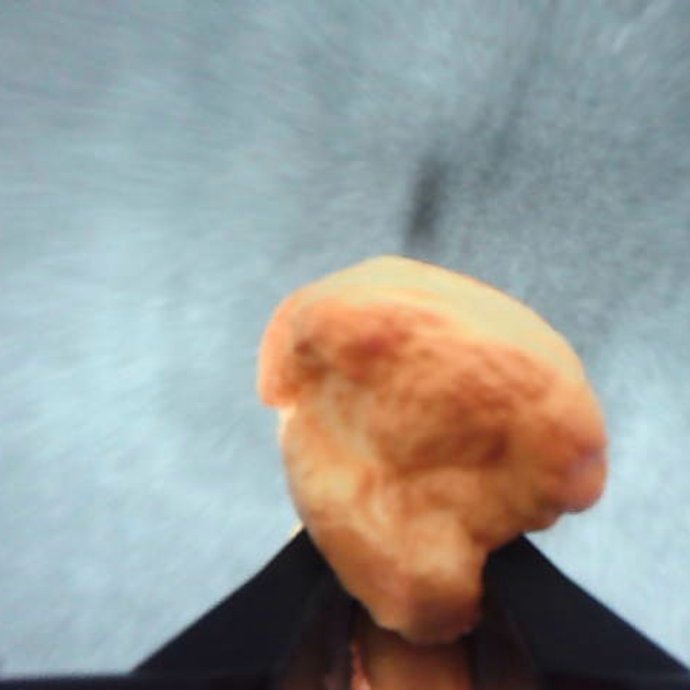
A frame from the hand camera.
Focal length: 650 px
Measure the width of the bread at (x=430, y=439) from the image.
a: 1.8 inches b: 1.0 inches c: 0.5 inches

a

